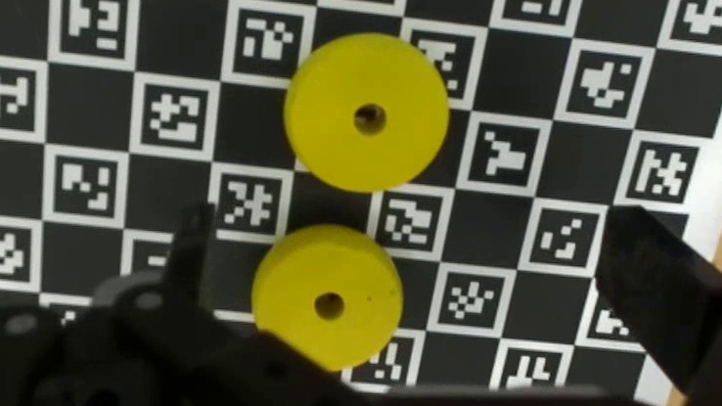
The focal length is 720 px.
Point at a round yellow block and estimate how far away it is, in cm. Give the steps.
Position in the image: (327, 289)
Edges: (267, 255), (393, 331)
Size in pixels = √((393 - 267)² + (331 - 255)²) = 147 px
Actual size ≈ 3.6 cm
Depth = focal length · actual size / size in pixels = 720 · 3.6 / 147 = 17.6 cm
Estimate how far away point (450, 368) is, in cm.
19.0
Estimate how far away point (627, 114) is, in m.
0.171
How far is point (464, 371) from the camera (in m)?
0.190
